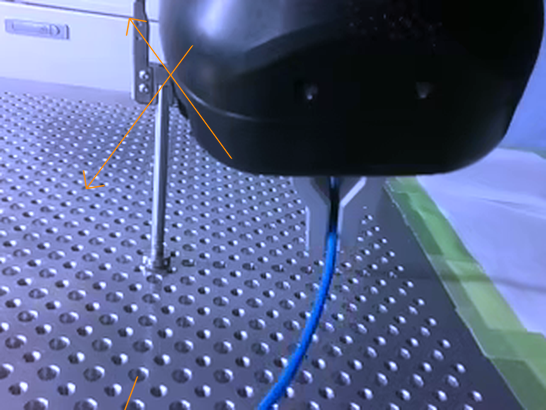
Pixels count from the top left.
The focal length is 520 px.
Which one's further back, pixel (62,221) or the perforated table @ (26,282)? pixel (62,221)
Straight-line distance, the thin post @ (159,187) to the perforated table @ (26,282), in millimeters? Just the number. 93
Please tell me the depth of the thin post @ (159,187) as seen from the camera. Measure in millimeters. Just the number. 310
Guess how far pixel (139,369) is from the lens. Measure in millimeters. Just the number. 251
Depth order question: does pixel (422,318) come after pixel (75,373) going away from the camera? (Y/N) Y.
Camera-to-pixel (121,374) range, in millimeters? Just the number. 245
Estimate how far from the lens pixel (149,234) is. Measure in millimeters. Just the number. 365
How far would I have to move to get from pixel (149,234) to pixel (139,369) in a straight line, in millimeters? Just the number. 131
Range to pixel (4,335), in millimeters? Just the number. 258
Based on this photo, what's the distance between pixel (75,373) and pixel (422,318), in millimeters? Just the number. 200
